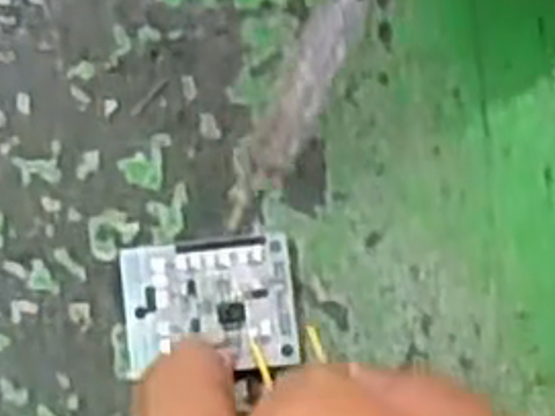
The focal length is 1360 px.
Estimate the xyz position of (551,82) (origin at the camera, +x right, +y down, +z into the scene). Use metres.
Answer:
(0.055, -0.025, 0.284)

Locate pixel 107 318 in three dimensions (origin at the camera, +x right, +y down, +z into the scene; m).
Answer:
(-0.033, 0.021, 0.259)

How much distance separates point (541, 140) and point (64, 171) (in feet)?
0.32

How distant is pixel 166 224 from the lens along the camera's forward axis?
26.7cm

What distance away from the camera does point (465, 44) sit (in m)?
0.28

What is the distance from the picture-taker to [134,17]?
10.95 inches

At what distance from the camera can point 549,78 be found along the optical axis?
28.4 cm

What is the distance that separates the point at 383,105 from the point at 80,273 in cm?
7.0

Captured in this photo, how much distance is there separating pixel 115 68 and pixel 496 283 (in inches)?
3.42

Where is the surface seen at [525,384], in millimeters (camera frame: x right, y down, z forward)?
(47, 34, 266)

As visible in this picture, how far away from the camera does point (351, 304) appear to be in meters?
0.27

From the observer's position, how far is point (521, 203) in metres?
0.28

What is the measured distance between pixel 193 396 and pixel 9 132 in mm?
78

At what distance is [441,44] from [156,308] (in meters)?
0.08

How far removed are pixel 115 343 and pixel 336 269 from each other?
46 millimetres

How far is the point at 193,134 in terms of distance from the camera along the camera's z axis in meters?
0.27

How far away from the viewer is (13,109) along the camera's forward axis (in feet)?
0.88

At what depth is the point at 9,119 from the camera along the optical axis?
268 mm
